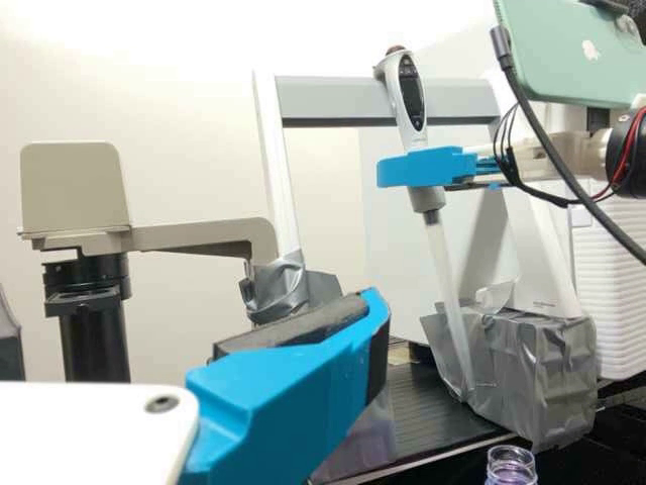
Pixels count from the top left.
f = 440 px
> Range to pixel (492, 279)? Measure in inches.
21.9 in
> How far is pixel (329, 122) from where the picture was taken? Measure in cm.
45.8 cm
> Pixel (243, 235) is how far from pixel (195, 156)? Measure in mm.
811 mm
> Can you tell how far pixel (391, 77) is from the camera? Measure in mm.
463 mm
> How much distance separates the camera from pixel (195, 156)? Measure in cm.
111.5 cm
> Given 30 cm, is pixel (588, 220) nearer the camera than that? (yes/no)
no
